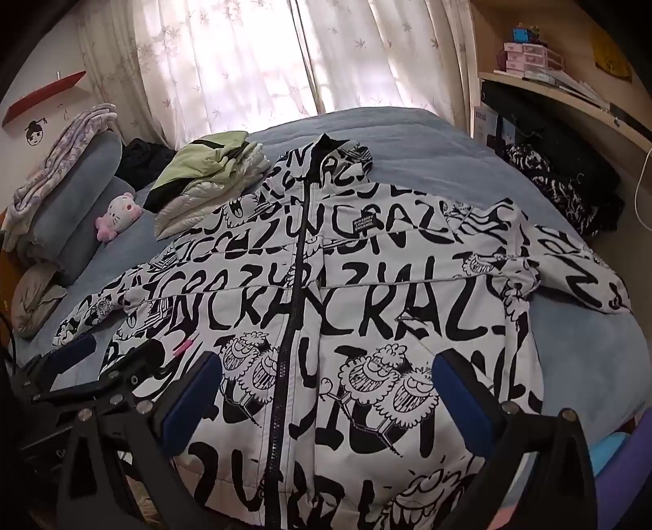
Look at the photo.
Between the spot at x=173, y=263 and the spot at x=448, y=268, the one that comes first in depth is the spot at x=448, y=268.
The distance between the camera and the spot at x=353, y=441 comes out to 7 in.
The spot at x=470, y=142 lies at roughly 24 in from the camera.
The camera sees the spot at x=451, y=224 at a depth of 15 in.
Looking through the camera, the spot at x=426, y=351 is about 9 in away.
